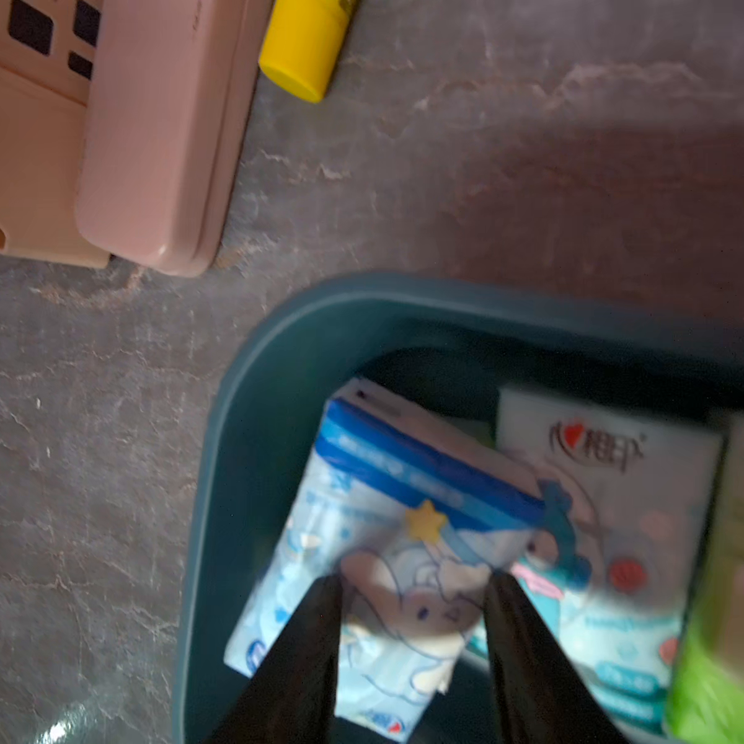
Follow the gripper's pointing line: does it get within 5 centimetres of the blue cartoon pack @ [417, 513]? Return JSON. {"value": true}
